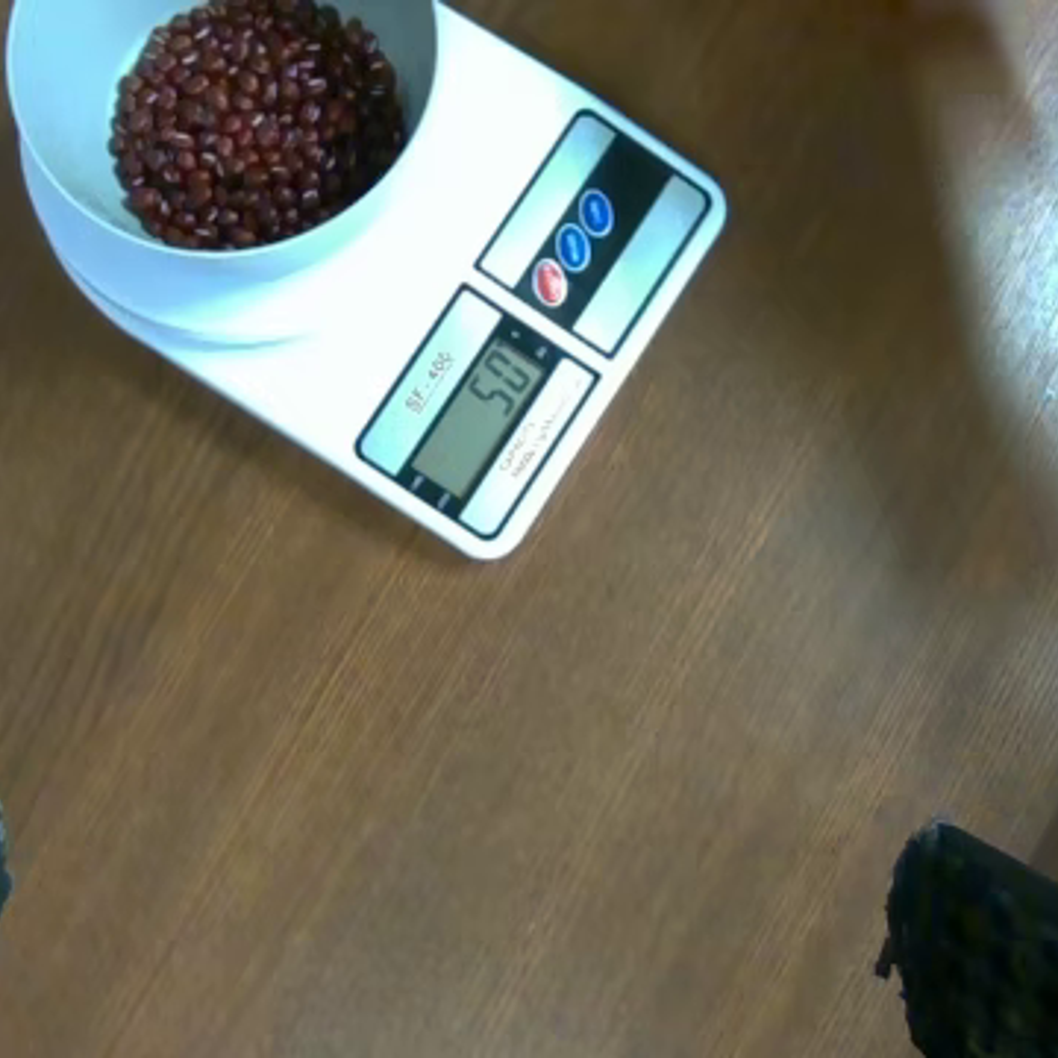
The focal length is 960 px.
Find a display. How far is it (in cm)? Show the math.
Position in the image: (498, 392)
Edge pixels: (435, 481), (521, 355)
Span in pixels = sqrt((521 - 435)^2 + (481 - 355)^2) = 153 px
Physical span ≈ 5.1 cm
Depth = focal length * physical span / span in pixels = 960 * 5.1 / 153 = 32.0 cm
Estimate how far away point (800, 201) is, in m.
0.340
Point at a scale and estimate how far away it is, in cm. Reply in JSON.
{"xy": [492, 304], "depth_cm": 31.6}
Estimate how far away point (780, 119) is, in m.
0.343
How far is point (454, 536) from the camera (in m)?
0.312
